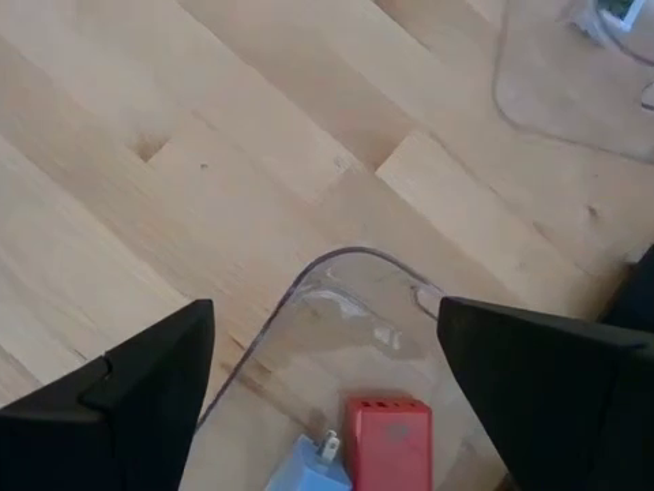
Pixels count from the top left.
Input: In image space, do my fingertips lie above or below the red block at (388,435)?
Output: above
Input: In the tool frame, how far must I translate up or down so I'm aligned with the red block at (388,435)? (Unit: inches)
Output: down by 5.4
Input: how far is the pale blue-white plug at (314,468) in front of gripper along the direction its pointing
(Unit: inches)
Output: 3.1
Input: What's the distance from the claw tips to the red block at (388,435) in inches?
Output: 7.0
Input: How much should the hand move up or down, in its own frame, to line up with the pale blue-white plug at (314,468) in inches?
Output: down by 5.3
